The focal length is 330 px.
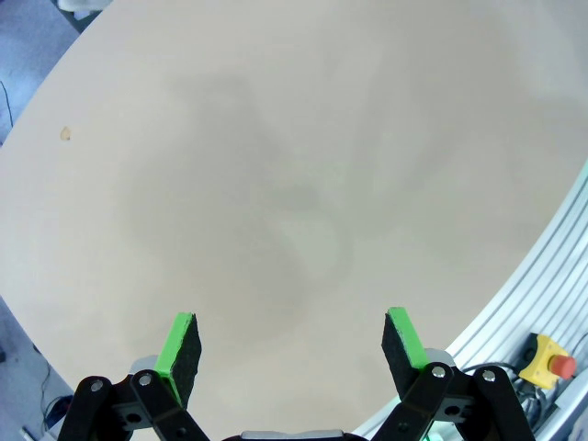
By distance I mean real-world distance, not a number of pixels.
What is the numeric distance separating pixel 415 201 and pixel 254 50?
9.06 inches

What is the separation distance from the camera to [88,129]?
326 mm

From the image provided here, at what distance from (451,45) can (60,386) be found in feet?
5.939

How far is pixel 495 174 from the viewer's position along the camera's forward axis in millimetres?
317

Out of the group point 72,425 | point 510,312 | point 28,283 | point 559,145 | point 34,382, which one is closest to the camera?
point 72,425

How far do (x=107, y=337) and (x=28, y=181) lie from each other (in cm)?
22.5

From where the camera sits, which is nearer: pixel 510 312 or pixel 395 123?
pixel 395 123

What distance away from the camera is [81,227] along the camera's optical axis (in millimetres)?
331

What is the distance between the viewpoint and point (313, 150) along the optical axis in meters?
0.322

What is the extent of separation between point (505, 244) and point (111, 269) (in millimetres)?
440

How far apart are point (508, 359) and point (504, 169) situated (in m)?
0.356

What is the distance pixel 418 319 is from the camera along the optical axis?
0.326 meters

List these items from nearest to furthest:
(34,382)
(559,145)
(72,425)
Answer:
1. (72,425)
2. (559,145)
3. (34,382)

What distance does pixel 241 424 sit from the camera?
0.335 m

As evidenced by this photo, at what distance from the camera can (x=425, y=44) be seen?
1.028 ft

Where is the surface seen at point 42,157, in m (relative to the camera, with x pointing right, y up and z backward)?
(-0.313, 0.085, -0.328)

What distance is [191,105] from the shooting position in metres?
0.322

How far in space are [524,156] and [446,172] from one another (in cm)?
11.1

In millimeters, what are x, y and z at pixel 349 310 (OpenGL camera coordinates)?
(57, -85, -327)

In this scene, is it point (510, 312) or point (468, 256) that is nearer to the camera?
point (468, 256)

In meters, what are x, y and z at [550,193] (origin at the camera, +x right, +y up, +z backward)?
(0.311, 0.039, -0.316)

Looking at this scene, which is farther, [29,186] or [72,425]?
[29,186]

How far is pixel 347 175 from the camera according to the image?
0.322 metres
